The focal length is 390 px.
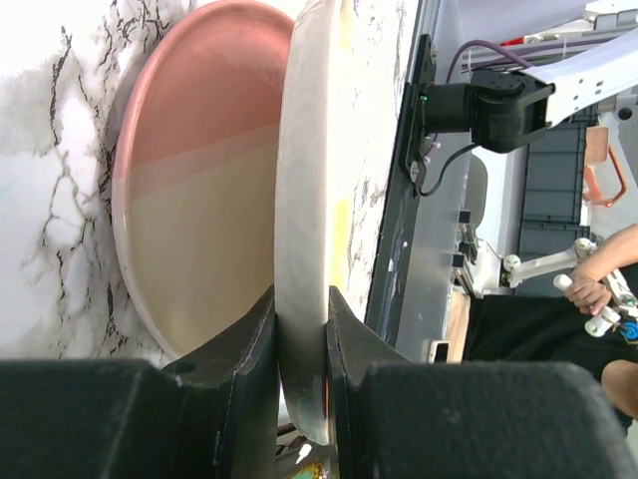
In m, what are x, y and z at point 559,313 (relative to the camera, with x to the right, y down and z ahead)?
(0.703, 0.205, 1.143)

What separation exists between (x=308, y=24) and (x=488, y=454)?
11.5cm

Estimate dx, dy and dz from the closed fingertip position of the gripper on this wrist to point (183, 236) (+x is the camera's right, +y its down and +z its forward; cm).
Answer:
(-5.6, -2.2, 2.6)

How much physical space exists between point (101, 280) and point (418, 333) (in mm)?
585

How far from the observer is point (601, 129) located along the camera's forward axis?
216.1 centimetres

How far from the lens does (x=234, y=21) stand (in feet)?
0.62

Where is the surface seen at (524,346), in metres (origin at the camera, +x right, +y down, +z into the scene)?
(0.593, 0.299, 1.131)

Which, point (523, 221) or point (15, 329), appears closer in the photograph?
point (15, 329)

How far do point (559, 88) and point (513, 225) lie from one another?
200.9 centimetres

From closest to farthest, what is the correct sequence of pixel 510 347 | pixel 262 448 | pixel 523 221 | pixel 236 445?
pixel 236 445
pixel 262 448
pixel 510 347
pixel 523 221

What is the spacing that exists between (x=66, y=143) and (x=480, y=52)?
0.83m

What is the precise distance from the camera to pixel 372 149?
0.40 meters

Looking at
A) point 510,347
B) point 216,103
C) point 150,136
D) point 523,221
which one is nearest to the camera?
point 150,136

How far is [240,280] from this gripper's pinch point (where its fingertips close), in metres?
0.07

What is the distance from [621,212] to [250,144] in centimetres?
260.2

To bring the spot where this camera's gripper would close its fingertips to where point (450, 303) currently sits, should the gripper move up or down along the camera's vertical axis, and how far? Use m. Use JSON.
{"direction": "down", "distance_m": 0.123}

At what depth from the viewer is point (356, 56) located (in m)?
0.34

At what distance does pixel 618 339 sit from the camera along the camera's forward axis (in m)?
1.05

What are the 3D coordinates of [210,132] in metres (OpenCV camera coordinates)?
(-0.052, -0.053, 0.183)

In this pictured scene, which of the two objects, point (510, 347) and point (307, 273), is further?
point (510, 347)

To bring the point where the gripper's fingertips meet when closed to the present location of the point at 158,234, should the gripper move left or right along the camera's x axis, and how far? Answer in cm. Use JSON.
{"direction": "left", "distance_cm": 6.2}

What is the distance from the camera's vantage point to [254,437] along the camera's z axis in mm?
73

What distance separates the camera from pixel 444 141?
694 millimetres

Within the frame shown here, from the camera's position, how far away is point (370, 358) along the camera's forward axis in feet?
0.26

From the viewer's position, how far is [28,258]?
126 mm

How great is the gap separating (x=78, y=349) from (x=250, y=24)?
0.559 ft

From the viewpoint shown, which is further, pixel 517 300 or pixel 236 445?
pixel 517 300
